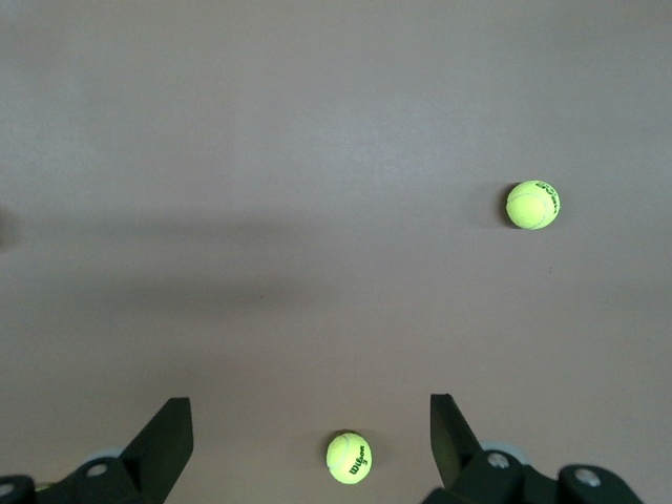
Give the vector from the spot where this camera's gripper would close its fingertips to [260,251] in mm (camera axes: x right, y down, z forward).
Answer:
(-99, -63, 411)

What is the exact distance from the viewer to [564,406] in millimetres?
644

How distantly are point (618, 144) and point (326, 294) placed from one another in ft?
1.548

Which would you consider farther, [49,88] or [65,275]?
[65,275]

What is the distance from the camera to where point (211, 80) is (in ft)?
1.742

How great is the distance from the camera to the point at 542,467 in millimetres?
661

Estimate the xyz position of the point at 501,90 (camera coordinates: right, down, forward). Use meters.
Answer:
(0.224, -0.224, 0.555)

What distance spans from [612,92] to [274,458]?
28.77 inches

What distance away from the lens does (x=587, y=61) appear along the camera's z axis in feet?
1.817

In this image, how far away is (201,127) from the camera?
54.1 centimetres

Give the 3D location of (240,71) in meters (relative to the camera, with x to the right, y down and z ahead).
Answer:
(-0.129, -0.239, 0.532)

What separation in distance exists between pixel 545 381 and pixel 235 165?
0.572m

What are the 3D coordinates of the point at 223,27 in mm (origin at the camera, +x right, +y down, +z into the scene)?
(-149, -292, 521)

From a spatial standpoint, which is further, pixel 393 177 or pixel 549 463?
pixel 549 463

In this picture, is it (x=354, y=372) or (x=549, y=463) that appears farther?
(x=549, y=463)

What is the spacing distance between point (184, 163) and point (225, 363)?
29.3cm

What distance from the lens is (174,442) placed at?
0.134 meters

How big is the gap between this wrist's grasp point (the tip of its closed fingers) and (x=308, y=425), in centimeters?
50.5

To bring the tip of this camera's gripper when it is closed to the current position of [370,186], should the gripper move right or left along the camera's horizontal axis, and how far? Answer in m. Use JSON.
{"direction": "right", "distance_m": 0.055}

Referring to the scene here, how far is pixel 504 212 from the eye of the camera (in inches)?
23.07

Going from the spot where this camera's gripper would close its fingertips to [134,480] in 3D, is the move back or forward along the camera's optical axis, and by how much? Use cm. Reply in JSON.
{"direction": "back", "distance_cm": 5.3}

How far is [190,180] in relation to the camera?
1.809 ft

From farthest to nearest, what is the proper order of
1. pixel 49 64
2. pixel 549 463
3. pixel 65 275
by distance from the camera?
pixel 549 463 → pixel 65 275 → pixel 49 64

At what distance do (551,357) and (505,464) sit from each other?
0.611 meters

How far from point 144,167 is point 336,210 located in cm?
26.6

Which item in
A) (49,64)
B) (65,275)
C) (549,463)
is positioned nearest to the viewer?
(49,64)

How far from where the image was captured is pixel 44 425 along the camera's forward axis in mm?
597
